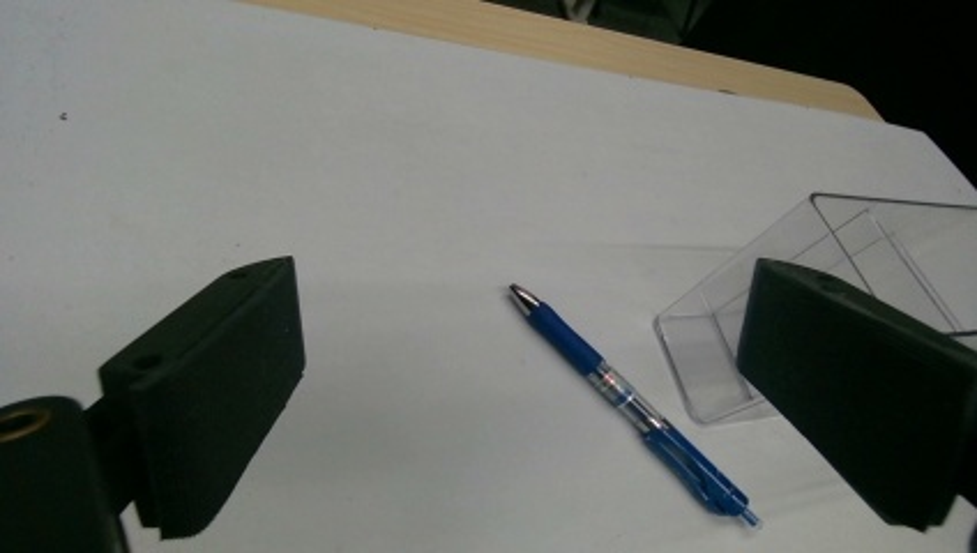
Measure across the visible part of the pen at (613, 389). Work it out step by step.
Actual size ≈ 15.2 cm
Edge pixels: (510, 286), (749, 526)
Size in the image = √((749 − 510)² + (526 − 286)²) = 339 px
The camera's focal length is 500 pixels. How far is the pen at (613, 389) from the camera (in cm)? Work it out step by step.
Depth = focal length × actual size ÷ size in the image = 500 × 15.2 ÷ 339 = 22.4 cm
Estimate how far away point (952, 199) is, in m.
0.474
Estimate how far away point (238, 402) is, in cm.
7.7
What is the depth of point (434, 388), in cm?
20.7
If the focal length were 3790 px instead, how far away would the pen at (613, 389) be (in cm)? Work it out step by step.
Depth = focal length × actual size ÷ size in the image = 3790 × 15.2 ÷ 339 = 169.9 cm
